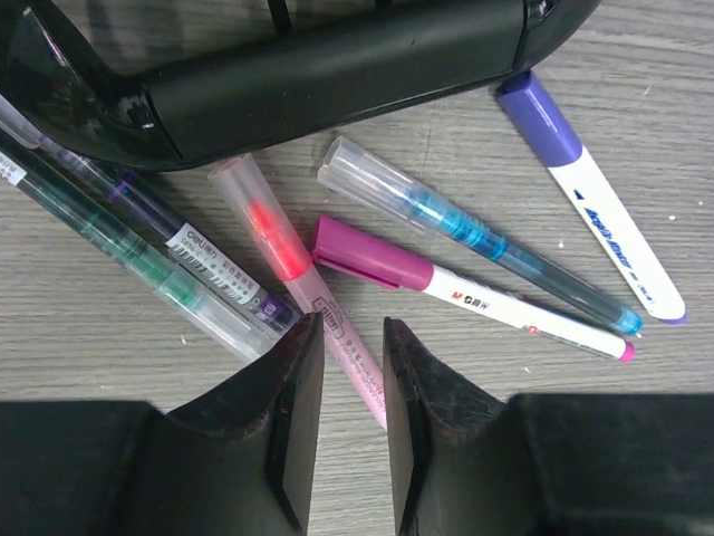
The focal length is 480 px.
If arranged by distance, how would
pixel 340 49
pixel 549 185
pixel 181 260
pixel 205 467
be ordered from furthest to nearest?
pixel 549 185, pixel 181 260, pixel 340 49, pixel 205 467

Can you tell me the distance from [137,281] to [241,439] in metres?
0.117

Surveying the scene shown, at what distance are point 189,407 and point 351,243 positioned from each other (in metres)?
0.078

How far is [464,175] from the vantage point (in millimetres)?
154

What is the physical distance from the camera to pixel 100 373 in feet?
0.528

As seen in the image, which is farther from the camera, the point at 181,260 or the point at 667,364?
the point at 667,364

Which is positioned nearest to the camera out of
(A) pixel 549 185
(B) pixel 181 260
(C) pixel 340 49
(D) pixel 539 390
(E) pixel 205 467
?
(E) pixel 205 467

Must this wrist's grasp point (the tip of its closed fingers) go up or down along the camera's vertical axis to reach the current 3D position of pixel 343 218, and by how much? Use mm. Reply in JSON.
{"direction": "up", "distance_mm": 34}

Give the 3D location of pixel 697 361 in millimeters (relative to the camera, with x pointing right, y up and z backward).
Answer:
(155, -42, -216)

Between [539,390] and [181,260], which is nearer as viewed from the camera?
[181,260]

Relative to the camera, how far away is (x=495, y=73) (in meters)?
0.124

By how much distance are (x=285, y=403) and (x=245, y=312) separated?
0.259ft

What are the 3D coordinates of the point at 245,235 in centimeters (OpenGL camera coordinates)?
(-3.4, 1.0, -14.9)

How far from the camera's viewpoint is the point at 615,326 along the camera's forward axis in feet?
0.608

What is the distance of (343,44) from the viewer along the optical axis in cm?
10.8

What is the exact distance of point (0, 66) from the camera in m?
0.089

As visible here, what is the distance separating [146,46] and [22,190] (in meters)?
0.049

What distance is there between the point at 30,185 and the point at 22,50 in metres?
0.046

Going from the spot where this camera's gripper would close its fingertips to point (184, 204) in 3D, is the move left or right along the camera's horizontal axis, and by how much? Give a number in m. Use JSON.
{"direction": "left", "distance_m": 0.049}

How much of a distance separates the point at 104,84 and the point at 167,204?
0.040 metres

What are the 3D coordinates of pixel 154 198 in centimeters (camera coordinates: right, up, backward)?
(-5.5, 1.9, -13.2)

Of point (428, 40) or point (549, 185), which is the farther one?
point (549, 185)

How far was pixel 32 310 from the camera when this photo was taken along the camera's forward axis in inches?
5.79

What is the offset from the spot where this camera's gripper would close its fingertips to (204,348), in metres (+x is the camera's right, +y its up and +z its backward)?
(-0.050, -0.009, -0.015)

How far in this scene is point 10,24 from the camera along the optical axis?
3.29 inches

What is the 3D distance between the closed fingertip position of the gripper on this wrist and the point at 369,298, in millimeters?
21

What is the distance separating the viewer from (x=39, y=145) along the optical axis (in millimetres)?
121
